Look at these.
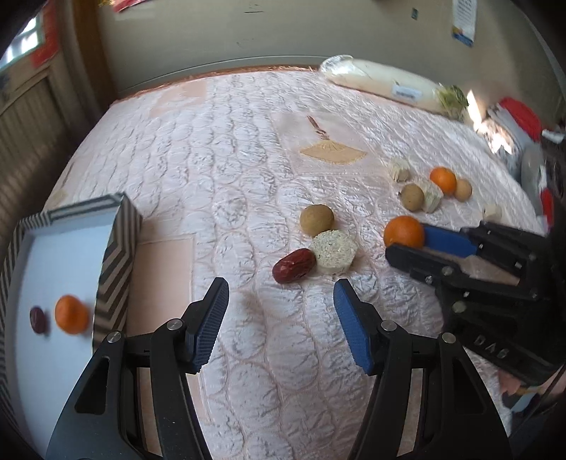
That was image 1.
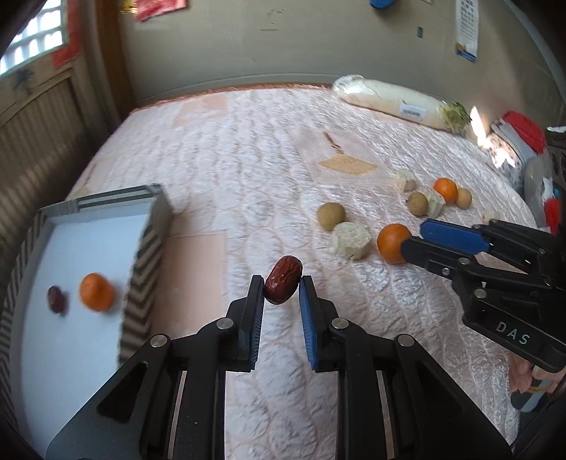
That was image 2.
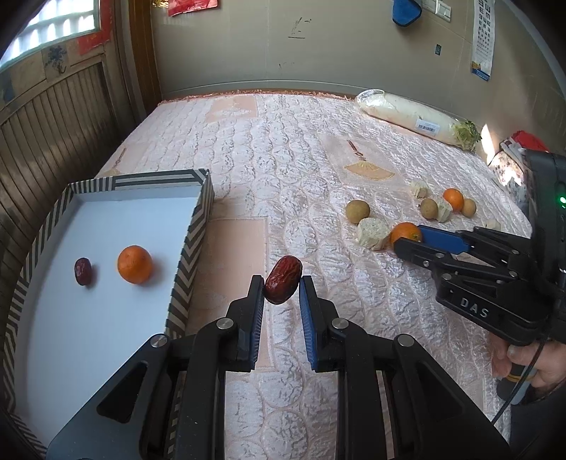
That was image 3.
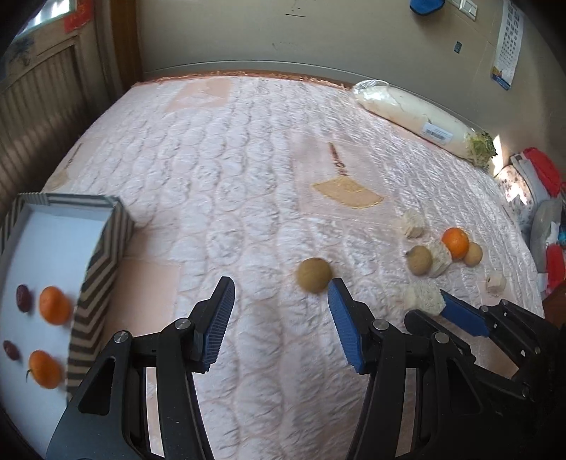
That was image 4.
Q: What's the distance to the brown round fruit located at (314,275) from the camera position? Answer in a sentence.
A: It's roughly 5.4 in from the lens.
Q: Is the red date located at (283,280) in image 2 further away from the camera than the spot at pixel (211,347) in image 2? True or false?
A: True
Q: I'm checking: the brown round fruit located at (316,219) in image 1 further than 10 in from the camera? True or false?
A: False
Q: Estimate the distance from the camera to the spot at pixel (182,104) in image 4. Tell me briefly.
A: Somewhere near 11.0 in.
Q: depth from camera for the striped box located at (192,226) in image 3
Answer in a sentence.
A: It's roughly 6.1 in from the lens.
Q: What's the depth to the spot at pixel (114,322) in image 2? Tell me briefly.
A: Estimated at 4.9 in.
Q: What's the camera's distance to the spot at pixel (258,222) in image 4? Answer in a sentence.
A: I'd say 6.9 in.
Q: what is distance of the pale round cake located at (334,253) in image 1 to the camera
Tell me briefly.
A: Looks like 5.4 in.
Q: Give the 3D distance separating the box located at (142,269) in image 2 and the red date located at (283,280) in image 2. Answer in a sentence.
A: I get 3.9 in.
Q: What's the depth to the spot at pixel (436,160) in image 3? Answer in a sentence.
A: The spot at pixel (436,160) in image 3 sits about 12.6 in away.
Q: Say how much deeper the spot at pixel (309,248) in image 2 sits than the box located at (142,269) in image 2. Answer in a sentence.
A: The spot at pixel (309,248) in image 2 is 1.9 in farther back.
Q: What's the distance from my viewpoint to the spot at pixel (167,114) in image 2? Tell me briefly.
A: Approximately 14.0 in.
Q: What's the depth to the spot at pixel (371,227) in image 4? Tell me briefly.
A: About 7.4 in from the camera.
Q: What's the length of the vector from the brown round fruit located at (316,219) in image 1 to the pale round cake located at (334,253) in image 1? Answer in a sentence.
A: It comes to 1.1 in.
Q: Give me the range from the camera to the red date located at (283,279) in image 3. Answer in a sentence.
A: The camera is 4.5 in from the red date located at (283,279) in image 3.
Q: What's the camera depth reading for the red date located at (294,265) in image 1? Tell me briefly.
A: 5.2 in.
